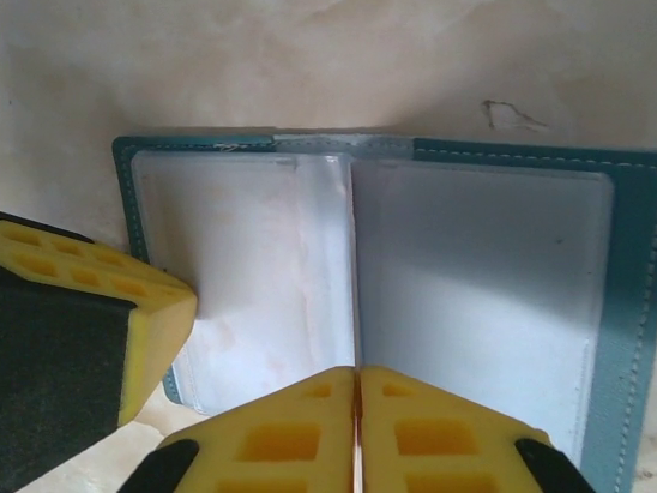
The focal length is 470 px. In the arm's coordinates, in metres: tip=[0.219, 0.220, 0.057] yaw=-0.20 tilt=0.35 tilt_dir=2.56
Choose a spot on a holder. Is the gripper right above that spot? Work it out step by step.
Holder: pixel (638, 265)
Where the gripper would land: (411, 284)
Error right in the image ≈ 0.057 m
Error up in the image ≈ 0.013 m
Image right, in the arm's axes = (cos(yaw), sin(yaw)) = (cos(-0.20), sin(-0.20)) = (0.980, -0.199)
Image up, in the arm's axes = (-sin(yaw), cos(yaw)) = (0.199, 0.980)
Move = error right × image right + error up × image up = 0.057 × (0.980, -0.199) + 0.013 × (0.199, 0.980) = (0.058, 0.001) m
New position = tip + move = (0.219, 0.220) + (0.058, 0.001) = (0.277, 0.221) m
Distance to move = √(0.058² + 0.001²) = 0.058 m
Lined up (within 0.02 m)? 0.058 ≥ 0.02, so no
